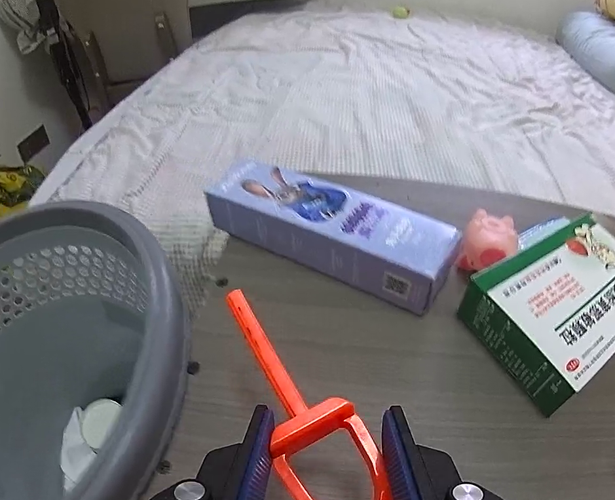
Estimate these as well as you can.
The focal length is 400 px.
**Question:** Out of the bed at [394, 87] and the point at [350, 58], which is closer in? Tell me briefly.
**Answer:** That would be the bed at [394, 87].

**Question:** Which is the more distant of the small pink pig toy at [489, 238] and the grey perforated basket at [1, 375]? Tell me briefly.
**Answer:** The grey perforated basket is further.

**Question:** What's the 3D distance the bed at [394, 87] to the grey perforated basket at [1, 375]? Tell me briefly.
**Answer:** They're about 72.1 cm apart.

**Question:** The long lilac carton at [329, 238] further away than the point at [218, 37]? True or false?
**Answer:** False

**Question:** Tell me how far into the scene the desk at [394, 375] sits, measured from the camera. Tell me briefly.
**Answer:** That's 18.7 cm.

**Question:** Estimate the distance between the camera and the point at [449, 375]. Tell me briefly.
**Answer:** 18.5 cm or so.

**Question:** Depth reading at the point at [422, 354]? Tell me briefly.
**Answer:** 19.5 cm, roughly.

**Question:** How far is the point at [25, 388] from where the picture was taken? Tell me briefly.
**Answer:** I'd estimate 31.4 cm.

